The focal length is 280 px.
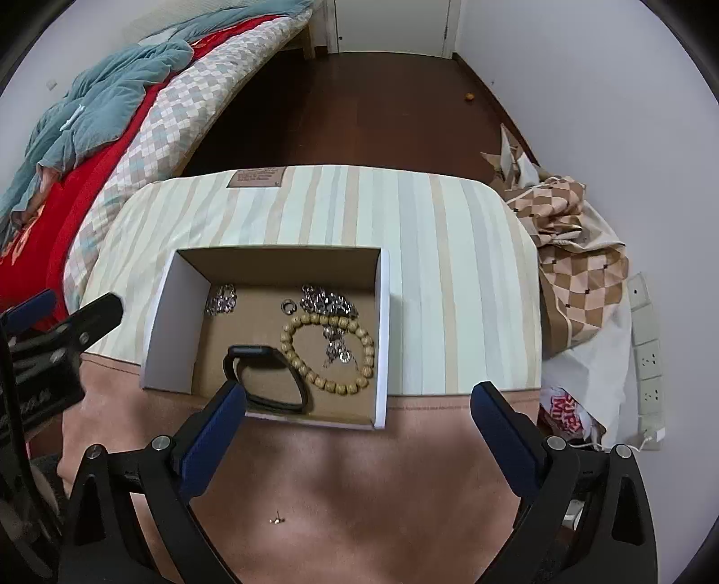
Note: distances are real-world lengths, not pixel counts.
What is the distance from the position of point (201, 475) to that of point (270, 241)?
0.25 meters

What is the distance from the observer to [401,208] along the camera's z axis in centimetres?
28.5

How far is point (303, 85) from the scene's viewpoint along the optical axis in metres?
1.19

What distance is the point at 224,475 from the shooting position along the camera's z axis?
195mm

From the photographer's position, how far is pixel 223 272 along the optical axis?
0.761 ft

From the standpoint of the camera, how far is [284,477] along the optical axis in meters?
0.20

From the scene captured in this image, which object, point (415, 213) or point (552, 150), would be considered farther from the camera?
point (552, 150)

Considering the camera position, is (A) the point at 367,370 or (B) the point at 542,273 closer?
(A) the point at 367,370

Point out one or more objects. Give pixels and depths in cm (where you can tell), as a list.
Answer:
- black band [256, 351]
- wooden bead bracelet [292, 335]
- small ring [288, 307]
- pink cloth [360, 472]: 19.9 cm
- small gold stud [277, 521]: 18.0 cm
- open cardboard box [382, 315]: 17.2 cm

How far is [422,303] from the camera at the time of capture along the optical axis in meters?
0.25

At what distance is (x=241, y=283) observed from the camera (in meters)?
0.25

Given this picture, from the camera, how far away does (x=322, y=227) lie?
0.28 meters

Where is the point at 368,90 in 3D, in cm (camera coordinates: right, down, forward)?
(5.8, -114.3, 115.1)

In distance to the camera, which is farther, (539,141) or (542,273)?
(539,141)

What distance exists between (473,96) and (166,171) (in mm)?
1525

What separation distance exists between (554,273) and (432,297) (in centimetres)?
49.4

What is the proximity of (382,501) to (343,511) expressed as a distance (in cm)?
3.4

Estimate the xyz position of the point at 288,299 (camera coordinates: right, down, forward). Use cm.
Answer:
(-6.3, -0.5, 24.8)
